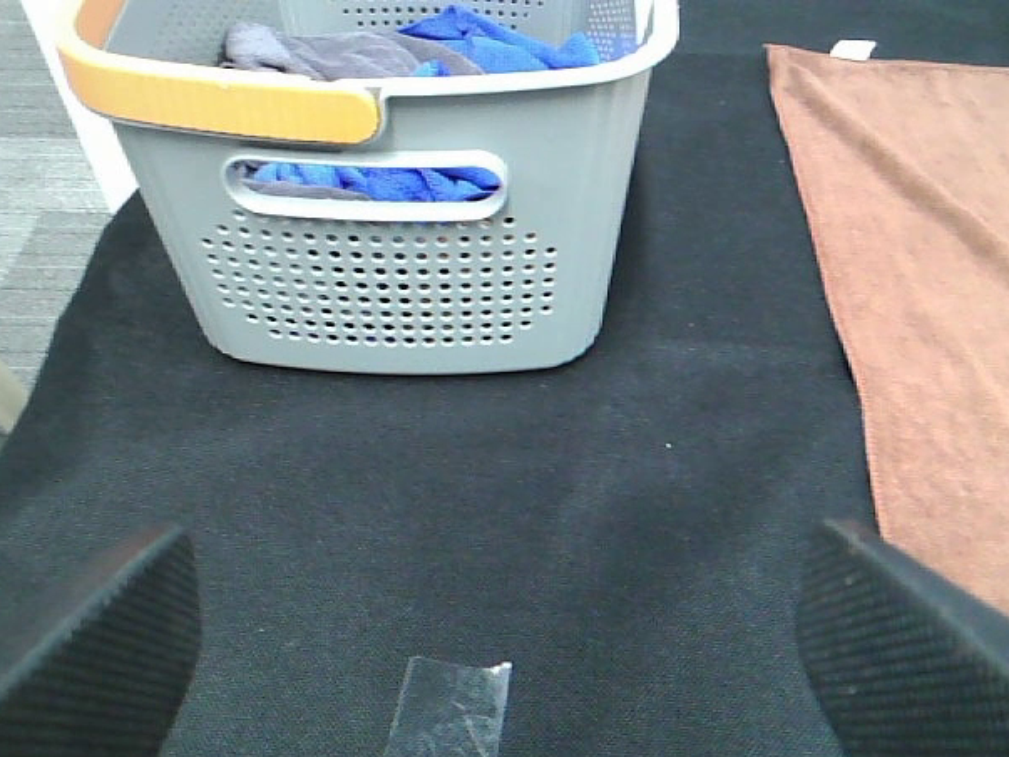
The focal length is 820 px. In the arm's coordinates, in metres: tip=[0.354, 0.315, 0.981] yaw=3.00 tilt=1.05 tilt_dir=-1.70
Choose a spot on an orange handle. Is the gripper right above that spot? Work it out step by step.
Orange handle: at (221, 92)
Spot straight below the gripper: below the image
Offset right in the image ≈ -0.112 m
Offset up in the image ≈ 0.245 m
Image right, in the arm's axes = (cos(yaw), sin(yaw)) = (cos(3.00), sin(3.00)) = (-0.990, 0.141)
Image up, in the arm's axes = (-sin(yaw), cos(yaw)) = (-0.141, -0.990)
Move = offset right * image right + offset up * image up = -0.112 * (-0.990, 0.141) + 0.245 * (-0.141, -0.990) = (0.076, -0.258) m
Target = tip + move = (0.354, 0.315) + (0.076, -0.258) = (0.430, 0.057) m
Length of the move = sqrt(0.076^2 + (-0.258)^2) = 0.269 m
Lined up (within 0.02 m)? 0.269 >= 0.02, so no
